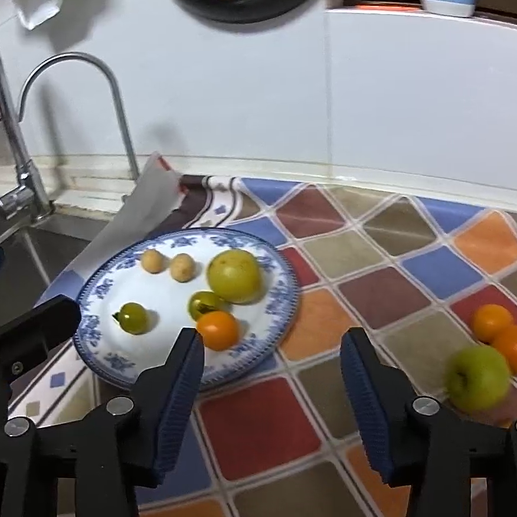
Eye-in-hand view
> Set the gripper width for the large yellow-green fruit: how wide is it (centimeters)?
5.1 cm
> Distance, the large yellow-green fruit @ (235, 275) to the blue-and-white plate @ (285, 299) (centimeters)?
5.0 cm
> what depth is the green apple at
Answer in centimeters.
19.8 cm
